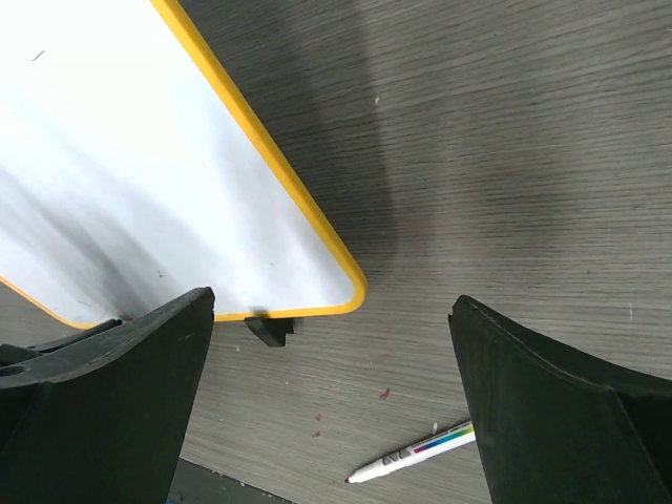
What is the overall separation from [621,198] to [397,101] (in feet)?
0.38

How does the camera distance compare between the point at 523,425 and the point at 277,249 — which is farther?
the point at 277,249

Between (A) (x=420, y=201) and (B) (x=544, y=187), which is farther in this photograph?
(A) (x=420, y=201)

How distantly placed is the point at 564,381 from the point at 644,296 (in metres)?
0.14

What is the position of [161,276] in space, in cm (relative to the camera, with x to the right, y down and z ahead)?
(-11.4, 1.6, 26.4)

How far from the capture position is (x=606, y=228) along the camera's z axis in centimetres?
18.2

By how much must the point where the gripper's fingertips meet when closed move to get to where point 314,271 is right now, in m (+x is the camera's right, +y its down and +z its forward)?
(-0.009, -0.008, 0.055)

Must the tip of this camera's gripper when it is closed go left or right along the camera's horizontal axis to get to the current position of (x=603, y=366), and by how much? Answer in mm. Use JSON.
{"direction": "right", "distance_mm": 56}

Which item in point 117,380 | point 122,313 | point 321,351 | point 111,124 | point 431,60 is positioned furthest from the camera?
point 122,313

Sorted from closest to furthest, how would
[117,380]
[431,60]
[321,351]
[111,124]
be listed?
1. [117,380]
2. [111,124]
3. [431,60]
4. [321,351]

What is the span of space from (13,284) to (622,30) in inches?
18.65

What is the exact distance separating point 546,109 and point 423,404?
0.572 ft

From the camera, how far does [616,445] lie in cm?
6.1

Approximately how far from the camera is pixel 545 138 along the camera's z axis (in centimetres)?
18.7

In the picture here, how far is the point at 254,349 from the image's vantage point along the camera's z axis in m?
0.31

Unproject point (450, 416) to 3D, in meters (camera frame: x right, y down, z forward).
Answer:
(0.067, 0.097, 0.240)

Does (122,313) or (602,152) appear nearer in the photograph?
(602,152)

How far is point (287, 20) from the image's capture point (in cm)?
24.0

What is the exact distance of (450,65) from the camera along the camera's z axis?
20.1cm

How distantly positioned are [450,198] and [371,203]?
46 mm

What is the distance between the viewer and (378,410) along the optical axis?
266mm

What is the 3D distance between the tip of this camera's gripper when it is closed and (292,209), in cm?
4.9

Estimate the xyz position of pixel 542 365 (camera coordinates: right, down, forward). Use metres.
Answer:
(0.042, 0.023, 0.083)

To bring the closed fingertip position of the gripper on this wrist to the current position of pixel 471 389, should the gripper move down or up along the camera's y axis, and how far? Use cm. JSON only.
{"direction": "down", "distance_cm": 2.4}

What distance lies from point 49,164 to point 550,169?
0.821 feet

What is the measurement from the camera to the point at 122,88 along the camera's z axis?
15.9 centimetres

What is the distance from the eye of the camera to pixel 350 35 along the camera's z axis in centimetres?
22.3
